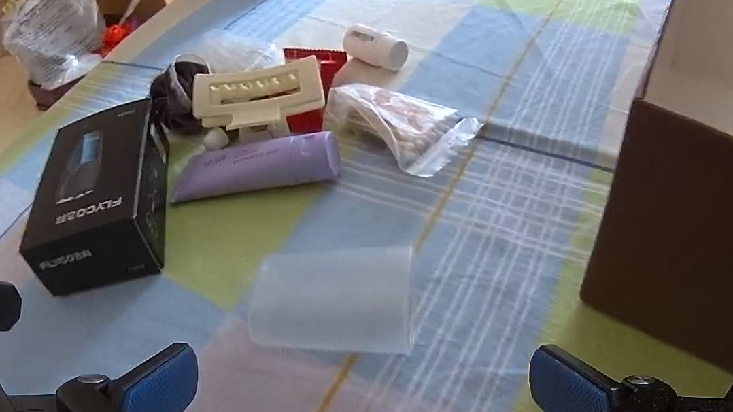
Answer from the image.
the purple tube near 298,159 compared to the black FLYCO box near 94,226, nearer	the black FLYCO box
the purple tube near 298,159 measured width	2.8 centimetres
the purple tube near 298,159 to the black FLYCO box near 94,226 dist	12.0 centimetres
